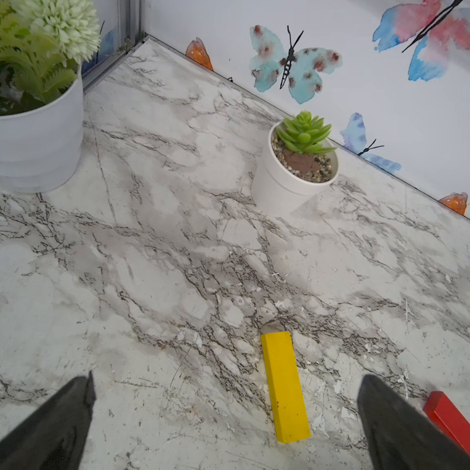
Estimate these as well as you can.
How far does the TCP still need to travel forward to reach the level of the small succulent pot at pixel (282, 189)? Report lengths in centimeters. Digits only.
24.1
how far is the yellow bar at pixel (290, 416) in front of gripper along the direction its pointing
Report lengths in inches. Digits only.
3.7
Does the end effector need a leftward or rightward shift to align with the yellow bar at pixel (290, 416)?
right
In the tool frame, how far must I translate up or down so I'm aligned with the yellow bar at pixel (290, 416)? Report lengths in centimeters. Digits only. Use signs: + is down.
17.5
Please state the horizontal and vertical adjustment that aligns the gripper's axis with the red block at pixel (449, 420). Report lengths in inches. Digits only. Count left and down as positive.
(-10.0, 8.7)
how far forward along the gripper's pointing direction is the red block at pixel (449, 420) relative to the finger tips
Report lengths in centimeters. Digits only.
11.6
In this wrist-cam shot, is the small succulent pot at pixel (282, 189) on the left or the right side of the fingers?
right
